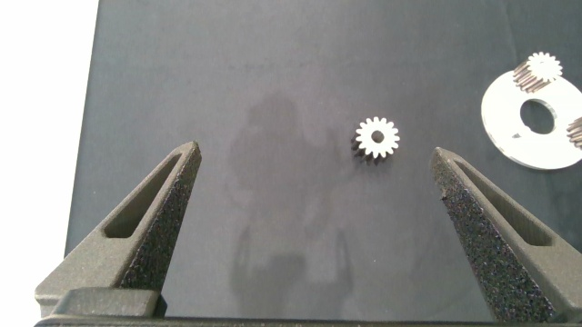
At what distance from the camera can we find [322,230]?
342 millimetres

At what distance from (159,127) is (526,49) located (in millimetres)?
514

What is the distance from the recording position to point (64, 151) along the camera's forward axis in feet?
1.183

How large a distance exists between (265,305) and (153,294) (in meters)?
0.286

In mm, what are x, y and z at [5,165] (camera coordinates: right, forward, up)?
(-346, 356, -3)

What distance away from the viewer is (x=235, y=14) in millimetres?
419

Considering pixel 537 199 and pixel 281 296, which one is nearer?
pixel 281 296

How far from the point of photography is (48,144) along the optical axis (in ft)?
1.190

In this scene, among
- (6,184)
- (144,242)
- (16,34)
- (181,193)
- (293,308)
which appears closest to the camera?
(144,242)

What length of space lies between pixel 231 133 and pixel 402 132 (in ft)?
0.712

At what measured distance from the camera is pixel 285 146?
1.208 ft

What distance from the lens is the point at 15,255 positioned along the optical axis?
328 millimetres

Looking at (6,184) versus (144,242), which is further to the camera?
(6,184)

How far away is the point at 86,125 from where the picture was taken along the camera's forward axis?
0.370 meters

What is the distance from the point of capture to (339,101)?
386 millimetres

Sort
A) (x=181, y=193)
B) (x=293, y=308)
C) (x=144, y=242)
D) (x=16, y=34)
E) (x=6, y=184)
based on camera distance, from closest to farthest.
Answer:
1. (x=144, y=242)
2. (x=181, y=193)
3. (x=293, y=308)
4. (x=6, y=184)
5. (x=16, y=34)

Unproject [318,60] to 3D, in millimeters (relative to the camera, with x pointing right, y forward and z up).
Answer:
(38, 402, 141)

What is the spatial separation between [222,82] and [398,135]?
0.239 meters

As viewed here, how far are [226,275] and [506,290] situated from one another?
29.5cm

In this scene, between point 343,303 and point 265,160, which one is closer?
point 343,303

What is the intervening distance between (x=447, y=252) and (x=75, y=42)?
1.812ft

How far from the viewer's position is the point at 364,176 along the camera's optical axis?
14.16 inches

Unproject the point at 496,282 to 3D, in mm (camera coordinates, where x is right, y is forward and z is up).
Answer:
(59, 83, -34)
